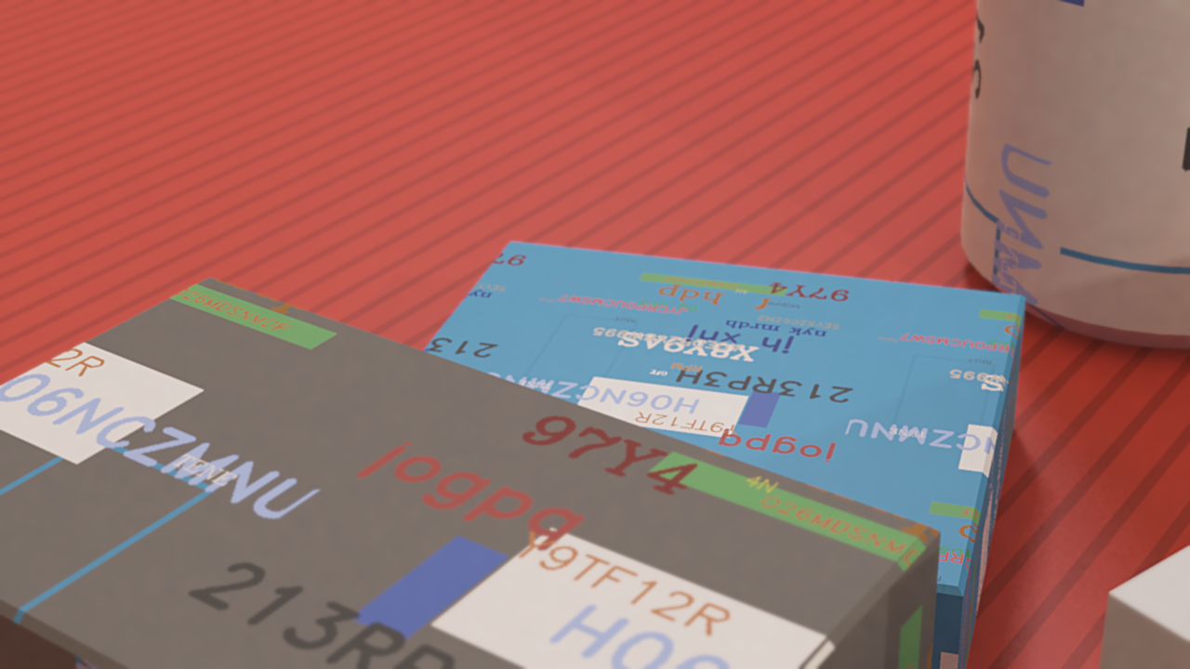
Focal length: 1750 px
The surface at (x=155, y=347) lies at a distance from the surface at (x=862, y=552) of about 0.08 metres.
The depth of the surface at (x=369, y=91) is 0.44 metres.
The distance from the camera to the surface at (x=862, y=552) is 0.16 metres.
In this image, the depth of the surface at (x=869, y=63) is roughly 0.45 metres.
